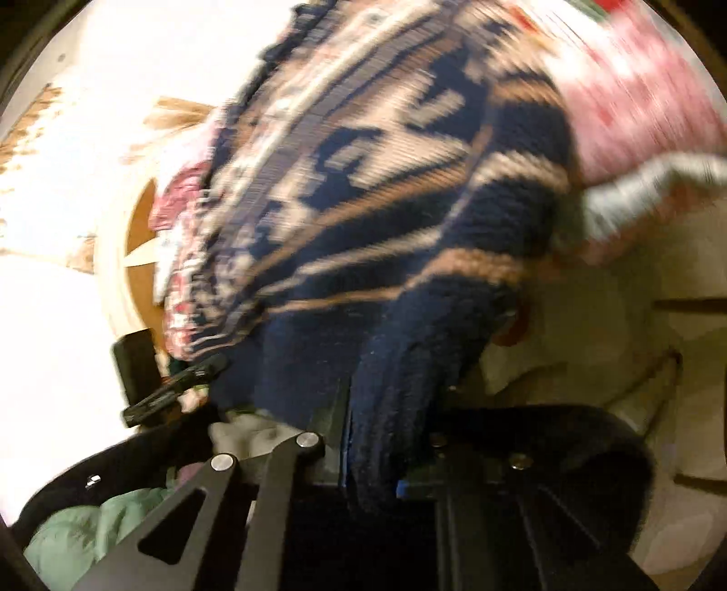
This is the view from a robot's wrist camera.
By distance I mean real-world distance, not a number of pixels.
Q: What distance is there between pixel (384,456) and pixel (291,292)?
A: About 10.5 centimeters.
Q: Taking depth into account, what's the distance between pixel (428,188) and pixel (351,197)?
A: About 3.6 centimeters.
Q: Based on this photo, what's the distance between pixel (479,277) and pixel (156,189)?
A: About 187.0 centimeters.
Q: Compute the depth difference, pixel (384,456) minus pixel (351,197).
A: About -3.5 centimeters.
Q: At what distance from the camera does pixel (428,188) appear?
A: About 8.3 centimeters.
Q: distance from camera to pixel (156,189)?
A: About 120.5 centimeters.
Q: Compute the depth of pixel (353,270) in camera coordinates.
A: About 11.4 centimeters.
